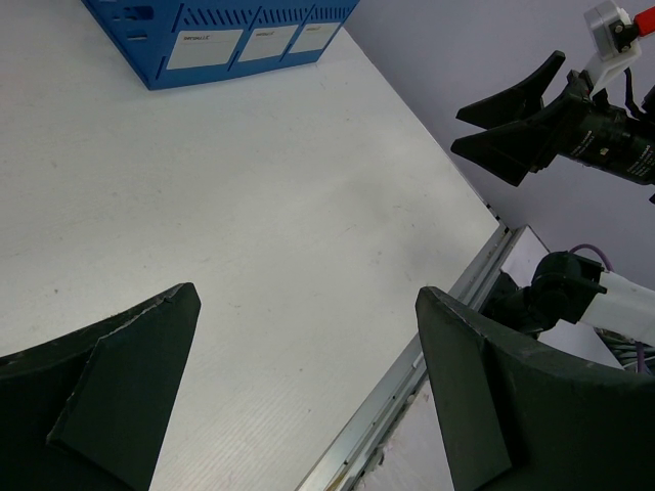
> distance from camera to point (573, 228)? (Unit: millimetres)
Estimated at 759 mm.
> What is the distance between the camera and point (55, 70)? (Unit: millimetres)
390 mm, roughly.
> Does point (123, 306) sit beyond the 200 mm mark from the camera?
Yep.
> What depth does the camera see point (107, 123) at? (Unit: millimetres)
Roughly 395 mm.
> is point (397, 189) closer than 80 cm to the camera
Yep.
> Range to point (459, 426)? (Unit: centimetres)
Somewhere near 10.5 cm.
